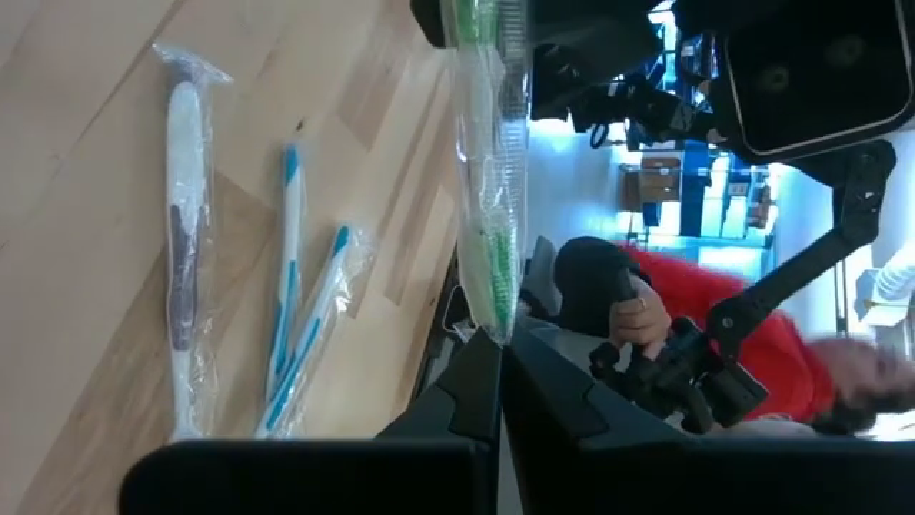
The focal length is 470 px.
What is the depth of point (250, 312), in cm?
23.1
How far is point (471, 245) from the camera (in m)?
0.10
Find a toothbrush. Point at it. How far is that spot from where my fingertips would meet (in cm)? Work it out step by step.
Where the fingertips would meet: at (503, 343), depth ≈ 11.0 cm
Toothbrush: at (288, 288), depth ≈ 24.2 cm
Forward = object depth - fingertip depth = 24.2 - 11.0 = 13.2 cm
Right of the fingertips ≈ -10.0 cm
Down from the fingertips ≈ -0.5 cm
Total distance = sqrt(forward^2 + right^2 + down^2) = sqrt(13.2^2 + (-10.0)^2 + (-0.5)^2) = 16.6 cm
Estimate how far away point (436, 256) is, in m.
0.39
